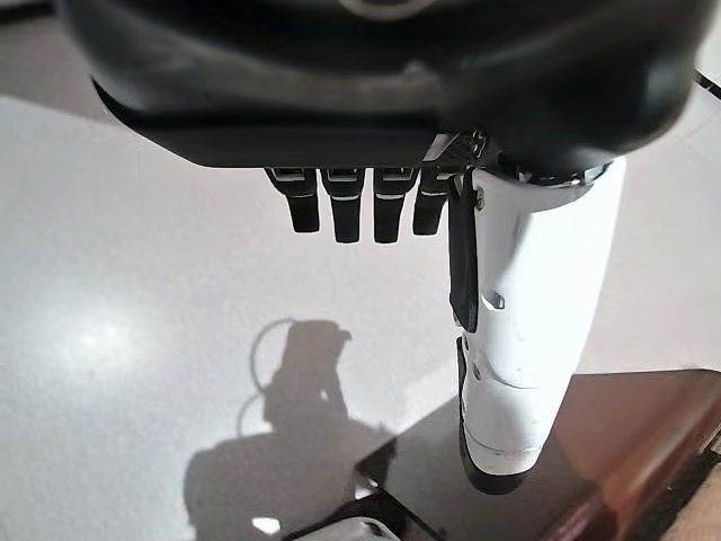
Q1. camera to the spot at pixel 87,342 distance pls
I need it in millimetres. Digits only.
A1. 541

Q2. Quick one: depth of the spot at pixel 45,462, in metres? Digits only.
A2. 0.469

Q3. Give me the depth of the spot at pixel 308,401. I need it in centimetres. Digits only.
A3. 53.4

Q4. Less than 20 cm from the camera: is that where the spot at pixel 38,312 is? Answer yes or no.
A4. No

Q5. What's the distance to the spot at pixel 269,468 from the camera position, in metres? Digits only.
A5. 0.493

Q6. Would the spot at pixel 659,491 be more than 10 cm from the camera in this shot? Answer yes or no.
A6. Yes

